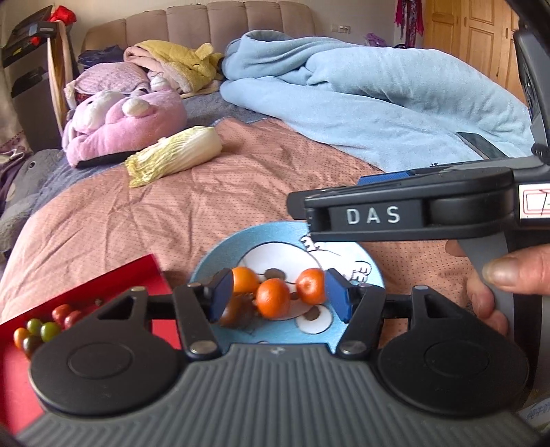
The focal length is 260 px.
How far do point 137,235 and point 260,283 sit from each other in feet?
0.698

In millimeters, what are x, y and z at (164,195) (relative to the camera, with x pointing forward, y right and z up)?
(423, -205, 29)

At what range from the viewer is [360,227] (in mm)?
93

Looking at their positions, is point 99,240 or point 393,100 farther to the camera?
point 393,100

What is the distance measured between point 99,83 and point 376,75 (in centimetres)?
116.9

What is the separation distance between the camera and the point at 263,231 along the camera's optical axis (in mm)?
324

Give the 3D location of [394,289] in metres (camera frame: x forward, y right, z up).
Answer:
(0.266, 0.134, -0.090)

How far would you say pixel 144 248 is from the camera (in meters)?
0.326

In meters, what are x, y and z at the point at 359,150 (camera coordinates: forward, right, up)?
(0.460, 0.152, 0.116)

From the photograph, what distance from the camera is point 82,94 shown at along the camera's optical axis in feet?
2.773

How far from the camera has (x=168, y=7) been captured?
1308mm

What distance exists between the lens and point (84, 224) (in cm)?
36.3

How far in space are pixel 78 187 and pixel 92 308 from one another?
0.349m

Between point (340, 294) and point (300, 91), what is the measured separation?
0.545m

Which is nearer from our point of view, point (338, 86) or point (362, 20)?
point (338, 86)

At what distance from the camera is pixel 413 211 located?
0.078 metres

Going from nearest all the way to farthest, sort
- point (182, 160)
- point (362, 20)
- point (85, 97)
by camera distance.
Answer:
point (182, 160), point (85, 97), point (362, 20)

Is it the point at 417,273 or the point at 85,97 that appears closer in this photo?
the point at 417,273

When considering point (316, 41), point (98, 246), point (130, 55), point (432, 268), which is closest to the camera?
point (432, 268)

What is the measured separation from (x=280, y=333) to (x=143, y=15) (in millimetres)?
2064

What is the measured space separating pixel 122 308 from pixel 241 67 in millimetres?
947

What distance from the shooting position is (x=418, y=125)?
1.427 feet

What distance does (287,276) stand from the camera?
0.963ft
